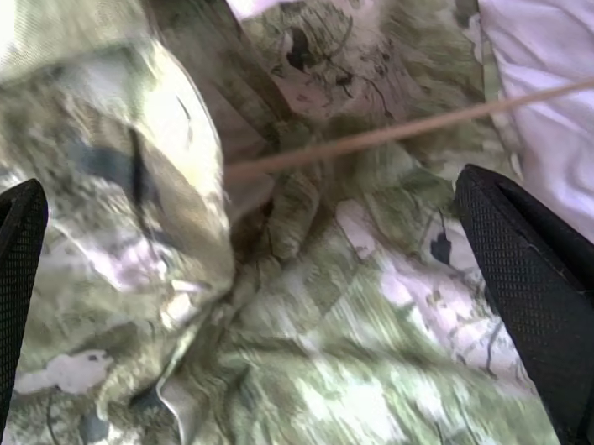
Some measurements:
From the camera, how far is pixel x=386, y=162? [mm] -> 401 millimeters
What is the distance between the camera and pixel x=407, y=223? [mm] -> 390 millimeters
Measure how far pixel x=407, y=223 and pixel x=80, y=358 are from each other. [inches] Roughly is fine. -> 9 inches
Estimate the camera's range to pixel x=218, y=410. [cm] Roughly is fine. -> 32 centimeters
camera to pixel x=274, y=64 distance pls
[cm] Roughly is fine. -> 42 centimeters
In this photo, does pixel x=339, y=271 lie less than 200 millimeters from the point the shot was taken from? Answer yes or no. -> no
